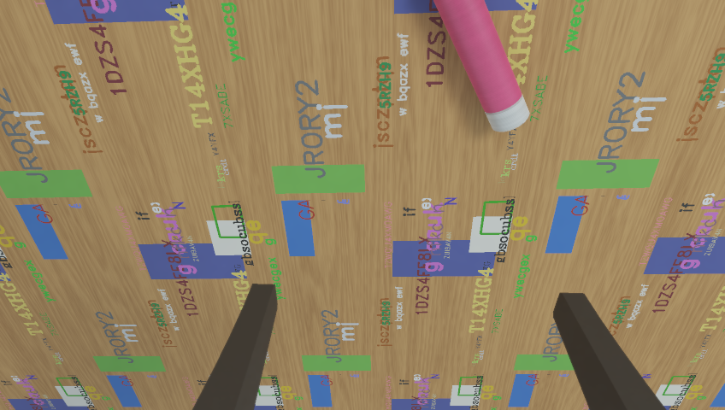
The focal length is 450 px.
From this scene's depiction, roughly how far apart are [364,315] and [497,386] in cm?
12.4

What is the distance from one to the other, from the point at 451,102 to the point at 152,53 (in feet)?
0.472

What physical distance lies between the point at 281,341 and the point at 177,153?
0.498 feet

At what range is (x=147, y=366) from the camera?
33.3cm

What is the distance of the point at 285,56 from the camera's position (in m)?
0.208

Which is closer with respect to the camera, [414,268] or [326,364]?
[414,268]

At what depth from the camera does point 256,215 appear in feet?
0.844

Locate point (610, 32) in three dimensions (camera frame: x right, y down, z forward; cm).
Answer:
(11.1, -7.7, 20.0)

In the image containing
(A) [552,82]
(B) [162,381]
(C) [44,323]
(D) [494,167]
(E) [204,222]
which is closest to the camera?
(A) [552,82]

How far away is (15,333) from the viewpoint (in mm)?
316

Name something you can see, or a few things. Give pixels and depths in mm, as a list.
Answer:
- marker (485,61): 190 mm

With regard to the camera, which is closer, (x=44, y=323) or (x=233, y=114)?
(x=233, y=114)

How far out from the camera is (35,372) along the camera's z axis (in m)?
0.340

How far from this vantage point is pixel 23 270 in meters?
0.284

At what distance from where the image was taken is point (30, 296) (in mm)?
296

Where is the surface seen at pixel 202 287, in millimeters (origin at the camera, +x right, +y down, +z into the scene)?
(-104, 53, 289)

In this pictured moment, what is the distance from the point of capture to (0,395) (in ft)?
1.170

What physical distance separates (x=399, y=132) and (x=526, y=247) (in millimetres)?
107
